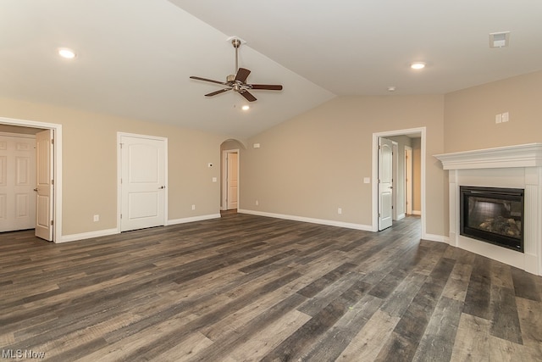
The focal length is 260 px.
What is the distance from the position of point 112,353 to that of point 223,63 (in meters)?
3.70

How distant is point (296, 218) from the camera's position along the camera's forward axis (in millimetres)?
6836

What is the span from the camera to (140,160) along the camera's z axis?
18.5ft

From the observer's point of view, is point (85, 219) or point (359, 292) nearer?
point (359, 292)

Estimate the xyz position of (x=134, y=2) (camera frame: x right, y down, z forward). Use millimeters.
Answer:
(-1426, -1854, 2660)

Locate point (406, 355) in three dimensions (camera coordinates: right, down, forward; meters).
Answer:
(0.91, 1.17, 1.71)

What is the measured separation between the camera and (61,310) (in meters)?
2.26

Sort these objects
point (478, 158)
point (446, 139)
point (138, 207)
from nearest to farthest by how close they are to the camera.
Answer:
1. point (478, 158)
2. point (446, 139)
3. point (138, 207)

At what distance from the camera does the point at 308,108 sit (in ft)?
21.0

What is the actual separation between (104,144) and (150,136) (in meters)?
0.94

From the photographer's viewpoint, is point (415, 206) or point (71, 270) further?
point (415, 206)

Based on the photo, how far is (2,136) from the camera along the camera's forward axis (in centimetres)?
549

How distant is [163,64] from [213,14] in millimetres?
1363

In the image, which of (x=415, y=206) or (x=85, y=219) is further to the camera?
(x=415, y=206)

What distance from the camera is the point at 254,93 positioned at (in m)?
5.20

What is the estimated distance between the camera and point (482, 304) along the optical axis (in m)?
2.38

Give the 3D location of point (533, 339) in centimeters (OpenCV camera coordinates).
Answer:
(193, 116, 188)

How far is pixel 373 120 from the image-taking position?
5.46m

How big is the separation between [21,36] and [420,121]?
237 inches

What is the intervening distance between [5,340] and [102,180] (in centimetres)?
373

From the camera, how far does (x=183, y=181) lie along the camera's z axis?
254 inches

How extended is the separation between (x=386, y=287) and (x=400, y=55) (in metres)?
2.81

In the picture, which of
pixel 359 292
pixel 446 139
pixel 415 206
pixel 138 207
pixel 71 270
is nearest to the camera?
pixel 359 292
